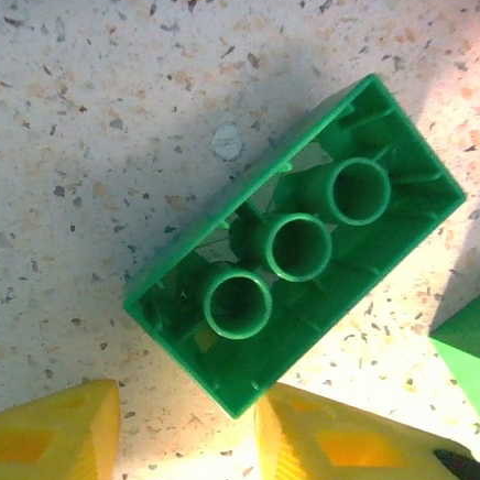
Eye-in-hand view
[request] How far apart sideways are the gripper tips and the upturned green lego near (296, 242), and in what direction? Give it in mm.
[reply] right by 22 millimetres
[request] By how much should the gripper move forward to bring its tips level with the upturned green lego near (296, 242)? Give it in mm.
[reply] about 10 millimetres
